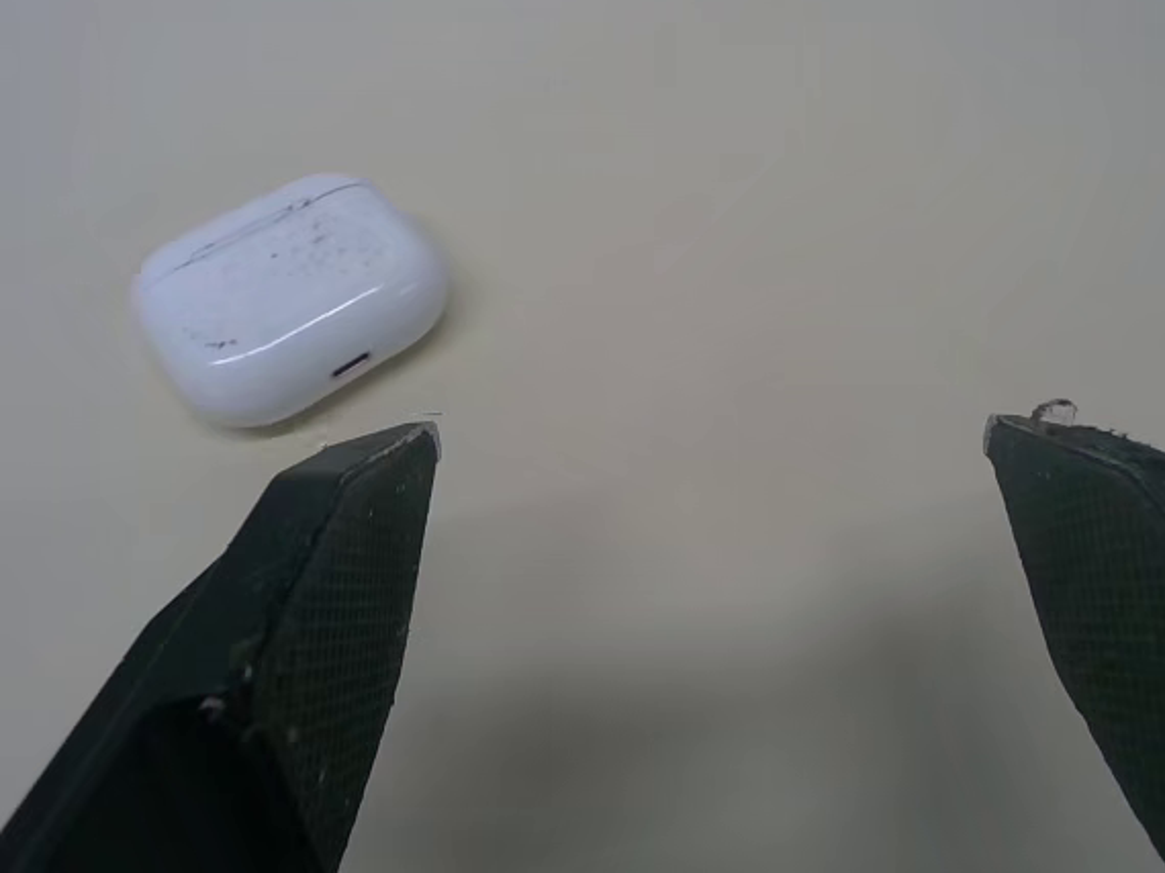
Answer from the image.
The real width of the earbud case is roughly 4.8 cm.
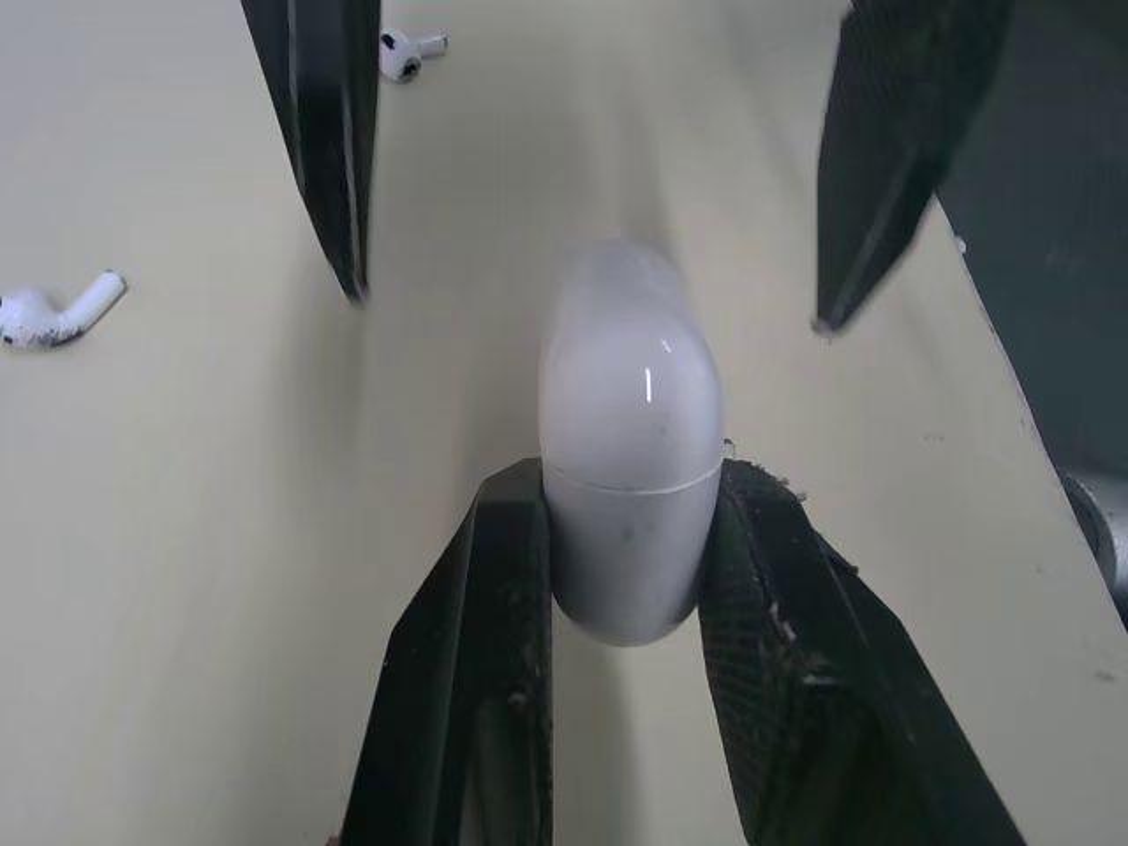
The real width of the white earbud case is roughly 2.0 cm.
